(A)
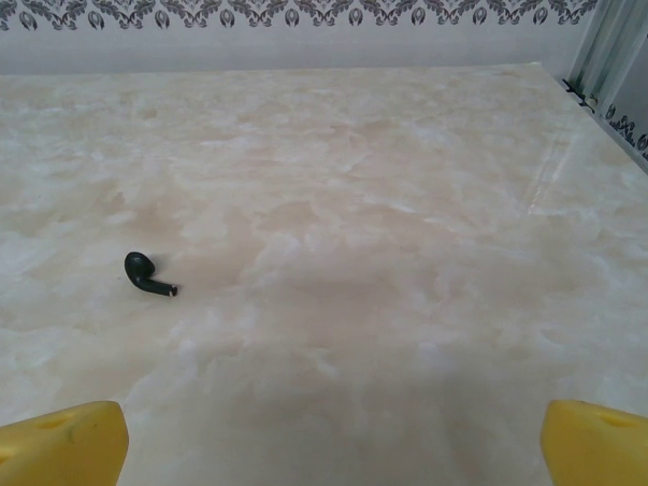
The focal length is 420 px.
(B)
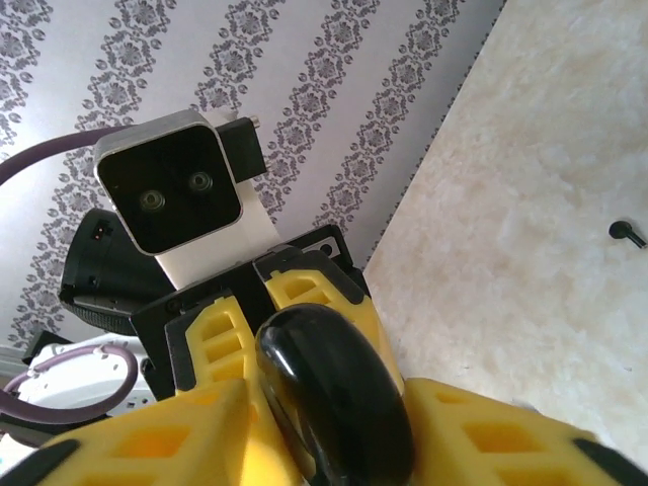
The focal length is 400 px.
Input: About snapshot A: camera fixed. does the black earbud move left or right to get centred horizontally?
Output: right
